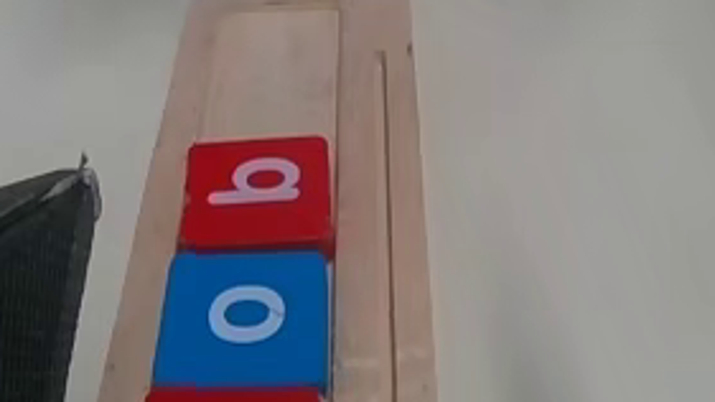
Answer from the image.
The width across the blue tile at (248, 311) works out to 31 millimetres.
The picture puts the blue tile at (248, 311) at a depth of 186 millimetres.
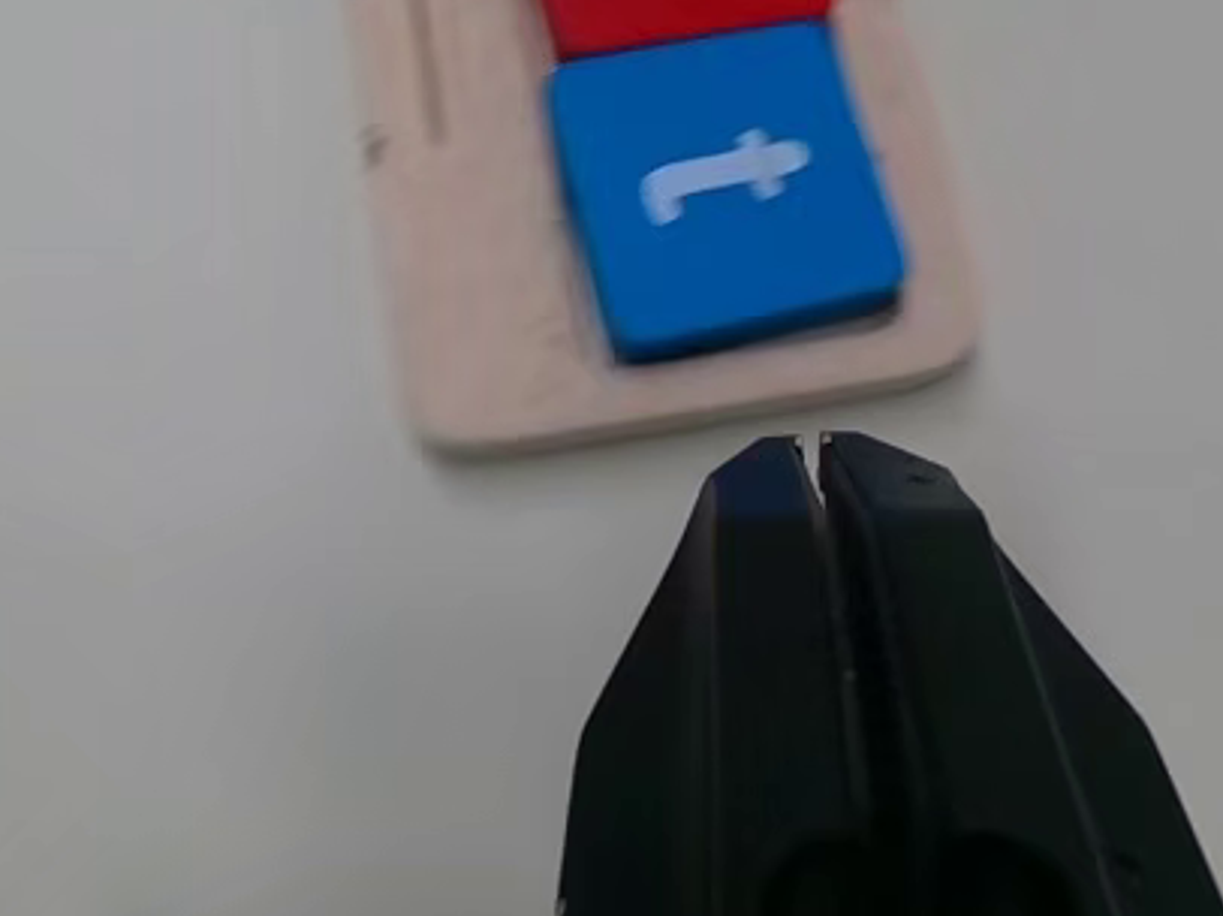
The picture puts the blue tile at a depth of 127 millimetres.
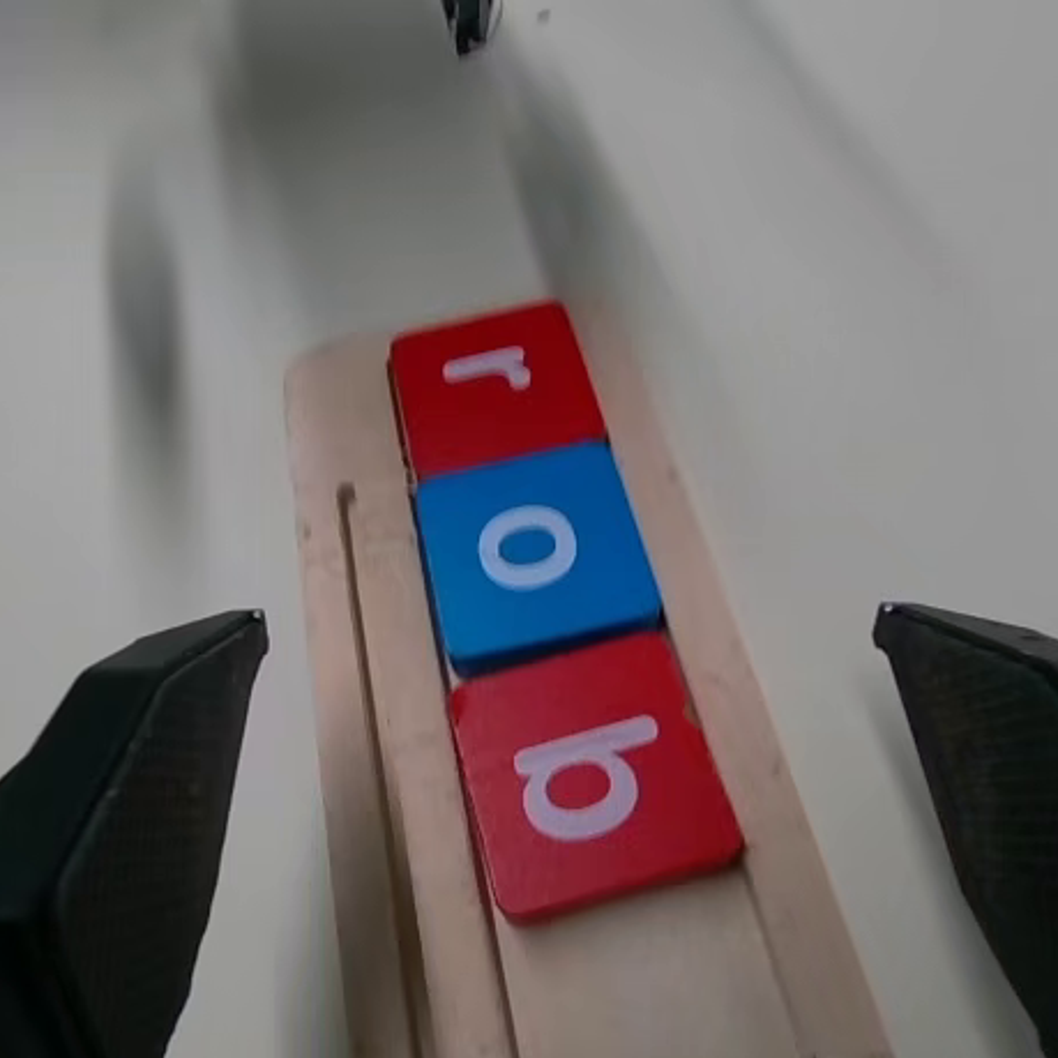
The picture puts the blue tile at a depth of 132 millimetres.
